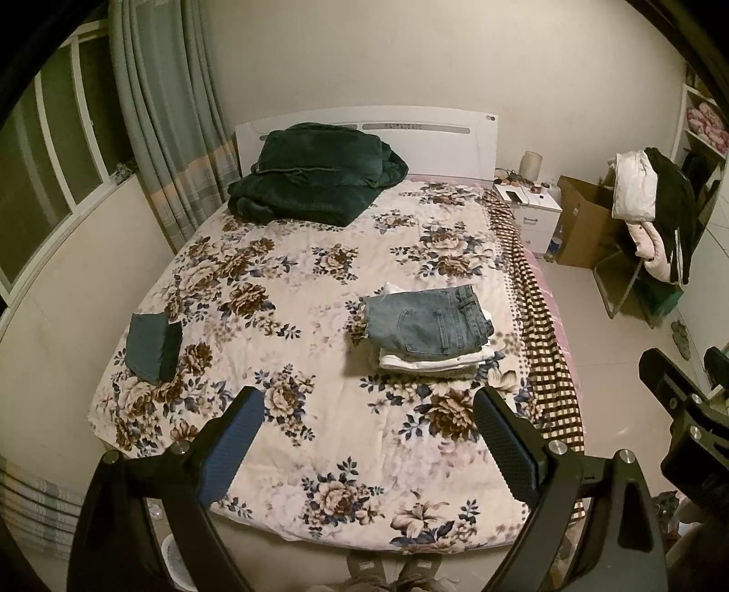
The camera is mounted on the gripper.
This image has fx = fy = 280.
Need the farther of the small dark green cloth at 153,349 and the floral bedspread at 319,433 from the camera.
the small dark green cloth

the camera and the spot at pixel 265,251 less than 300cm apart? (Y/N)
Y

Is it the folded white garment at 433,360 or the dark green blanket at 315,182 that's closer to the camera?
the folded white garment

